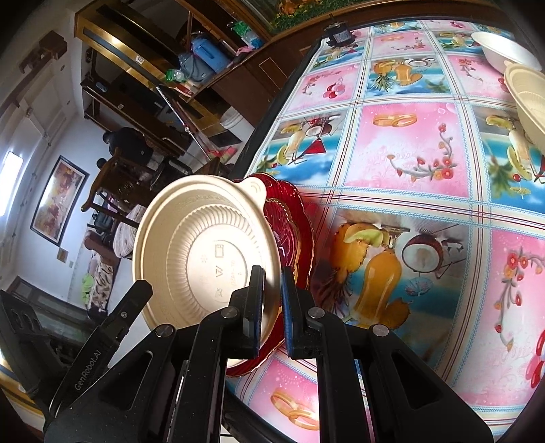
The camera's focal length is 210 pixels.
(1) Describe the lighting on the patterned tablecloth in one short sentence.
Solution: The tablecloth is brightly and clearly lit.
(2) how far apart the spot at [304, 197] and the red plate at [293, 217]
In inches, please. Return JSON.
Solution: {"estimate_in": 2.5}
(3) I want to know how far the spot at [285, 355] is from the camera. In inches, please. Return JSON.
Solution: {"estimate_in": 5.8}
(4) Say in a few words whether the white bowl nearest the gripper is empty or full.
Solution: It is empty
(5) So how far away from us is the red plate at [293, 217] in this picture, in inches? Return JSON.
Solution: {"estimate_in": 6.3}
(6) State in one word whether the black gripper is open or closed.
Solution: Closed
